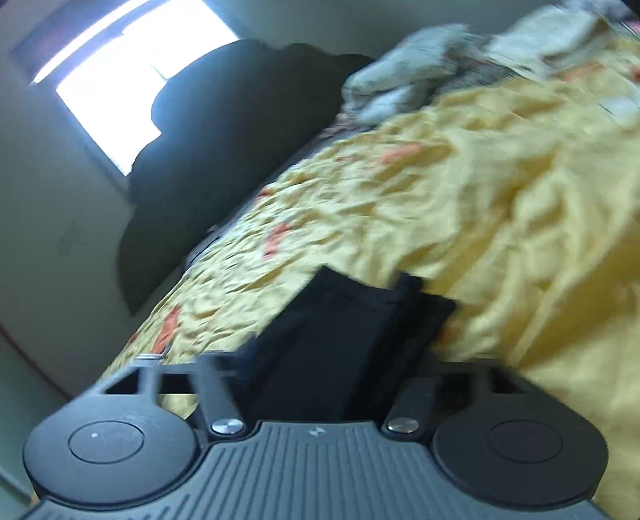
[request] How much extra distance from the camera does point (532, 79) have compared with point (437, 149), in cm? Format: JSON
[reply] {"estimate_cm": 7.5}
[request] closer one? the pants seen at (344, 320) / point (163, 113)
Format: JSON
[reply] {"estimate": "pants seen at (344, 320)"}
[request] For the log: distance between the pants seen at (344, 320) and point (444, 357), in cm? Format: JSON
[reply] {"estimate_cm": 6.2}
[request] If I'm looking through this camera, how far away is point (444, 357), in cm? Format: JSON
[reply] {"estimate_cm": 11.1}
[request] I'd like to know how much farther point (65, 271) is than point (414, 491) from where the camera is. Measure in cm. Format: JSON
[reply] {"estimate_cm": 111.1}
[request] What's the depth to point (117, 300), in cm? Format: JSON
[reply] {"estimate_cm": 128.5}
